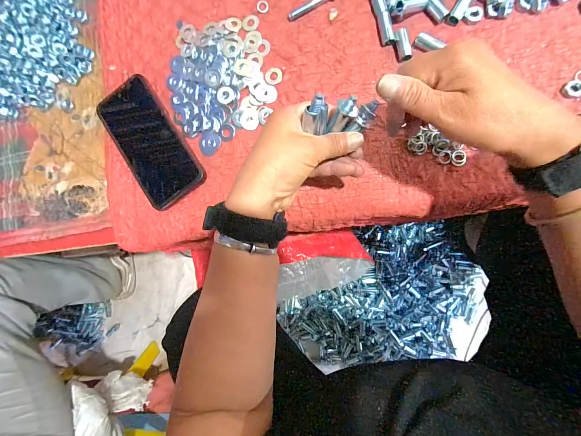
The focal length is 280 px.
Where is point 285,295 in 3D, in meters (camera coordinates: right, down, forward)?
(-0.009, 0.143, 0.519)

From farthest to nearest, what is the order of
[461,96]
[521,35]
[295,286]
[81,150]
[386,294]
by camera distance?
[386,294]
[295,286]
[81,150]
[521,35]
[461,96]

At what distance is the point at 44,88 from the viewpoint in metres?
0.398

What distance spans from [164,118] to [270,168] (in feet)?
0.698

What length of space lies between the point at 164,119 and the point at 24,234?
25.8 centimetres

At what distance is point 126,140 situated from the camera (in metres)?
0.359

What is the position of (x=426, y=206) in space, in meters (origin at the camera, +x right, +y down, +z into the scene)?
(0.154, -0.012, 0.324)

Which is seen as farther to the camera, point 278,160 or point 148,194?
point 148,194

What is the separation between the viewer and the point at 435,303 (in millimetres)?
680

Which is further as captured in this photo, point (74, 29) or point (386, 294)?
point (386, 294)

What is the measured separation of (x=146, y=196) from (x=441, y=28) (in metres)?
0.403

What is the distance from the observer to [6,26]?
1.329 feet

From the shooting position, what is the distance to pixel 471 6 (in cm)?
32.0

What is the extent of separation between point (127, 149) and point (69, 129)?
0.373 ft

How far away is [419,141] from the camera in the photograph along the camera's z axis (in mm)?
321

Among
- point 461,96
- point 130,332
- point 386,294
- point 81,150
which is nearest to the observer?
point 461,96

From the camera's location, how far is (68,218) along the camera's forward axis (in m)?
0.385

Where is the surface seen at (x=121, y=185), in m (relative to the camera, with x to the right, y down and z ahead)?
(-0.220, -0.041, 0.369)

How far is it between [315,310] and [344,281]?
175 mm

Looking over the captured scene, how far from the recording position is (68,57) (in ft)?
1.291

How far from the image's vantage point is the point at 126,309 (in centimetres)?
86.2

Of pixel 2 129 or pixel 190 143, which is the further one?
pixel 2 129

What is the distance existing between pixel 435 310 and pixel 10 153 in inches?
34.04
